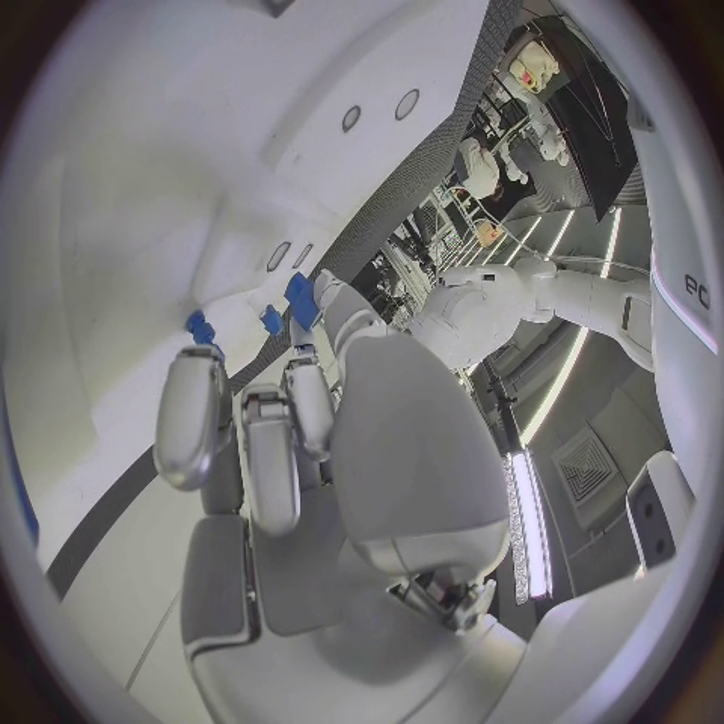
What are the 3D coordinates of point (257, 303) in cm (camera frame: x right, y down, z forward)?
(-9.3, -4.4, 17.8)

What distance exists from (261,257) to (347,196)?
0.088 meters

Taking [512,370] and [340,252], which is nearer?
[340,252]

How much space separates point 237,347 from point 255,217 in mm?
152

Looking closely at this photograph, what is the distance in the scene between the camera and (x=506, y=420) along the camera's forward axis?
0.561 metres

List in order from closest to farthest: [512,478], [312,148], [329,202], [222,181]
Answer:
[222,181] → [312,148] → [329,202] → [512,478]

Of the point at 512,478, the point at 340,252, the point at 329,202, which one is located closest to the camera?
the point at 329,202

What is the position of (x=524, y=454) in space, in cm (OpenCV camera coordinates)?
(52.7, 23.2, 47.9)

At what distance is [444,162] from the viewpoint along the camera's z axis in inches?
11.97

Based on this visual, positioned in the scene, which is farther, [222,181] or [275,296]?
[275,296]

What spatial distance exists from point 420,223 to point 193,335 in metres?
0.703

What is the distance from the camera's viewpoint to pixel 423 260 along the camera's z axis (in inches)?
25.84

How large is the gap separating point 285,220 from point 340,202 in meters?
0.062

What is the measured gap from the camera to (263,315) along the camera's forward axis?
20.8 centimetres

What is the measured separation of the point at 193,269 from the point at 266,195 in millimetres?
47

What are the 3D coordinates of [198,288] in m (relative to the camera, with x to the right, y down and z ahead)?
(-0.087, -0.032, 0.091)

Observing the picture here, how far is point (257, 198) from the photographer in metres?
0.081

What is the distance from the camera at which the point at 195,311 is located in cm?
10.2

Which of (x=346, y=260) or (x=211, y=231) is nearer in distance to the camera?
(x=211, y=231)

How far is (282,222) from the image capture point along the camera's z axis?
112 millimetres

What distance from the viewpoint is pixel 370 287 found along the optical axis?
163.0 centimetres

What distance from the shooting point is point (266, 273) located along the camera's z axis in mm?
141

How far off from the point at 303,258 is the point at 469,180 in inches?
82.34
